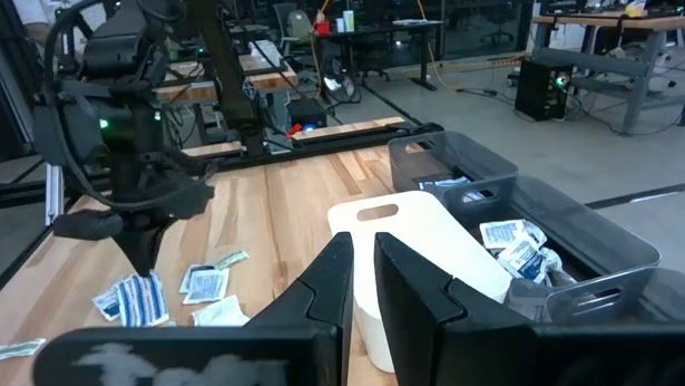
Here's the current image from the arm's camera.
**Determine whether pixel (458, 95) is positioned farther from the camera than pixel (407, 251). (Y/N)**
Y.

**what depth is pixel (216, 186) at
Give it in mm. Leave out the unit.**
709

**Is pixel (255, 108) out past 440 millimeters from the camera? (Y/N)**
Y.

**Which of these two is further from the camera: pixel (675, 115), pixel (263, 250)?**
pixel (675, 115)

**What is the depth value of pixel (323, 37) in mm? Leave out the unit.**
3749

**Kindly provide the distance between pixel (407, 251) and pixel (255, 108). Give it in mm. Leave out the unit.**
696

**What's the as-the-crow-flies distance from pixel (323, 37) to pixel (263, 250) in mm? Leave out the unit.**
3654

